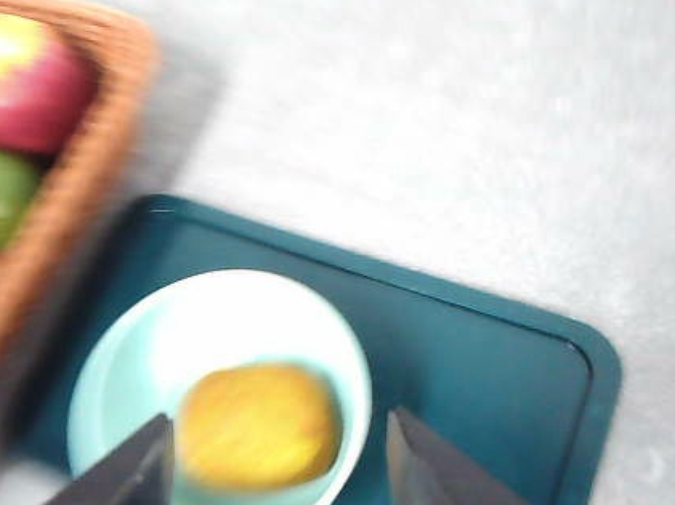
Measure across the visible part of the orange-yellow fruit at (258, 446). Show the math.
Real span ≈ 5.3 cm
Opposite edges: (258, 364), (258, 492)
Apparent span = 492 − 364 = 128 px
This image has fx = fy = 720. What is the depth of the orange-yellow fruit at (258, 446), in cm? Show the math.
Distance from the camera = focal length × real span / apparent span = 720 × 5.3 / 128 = 29.8 cm
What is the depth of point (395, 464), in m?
0.112
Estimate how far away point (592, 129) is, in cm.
38.2
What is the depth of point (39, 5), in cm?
39.3
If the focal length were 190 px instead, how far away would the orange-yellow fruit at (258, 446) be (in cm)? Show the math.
Distance from the camera = focal length × real span / apparent span = 190 × 5.3 / 128 = 7.9 cm
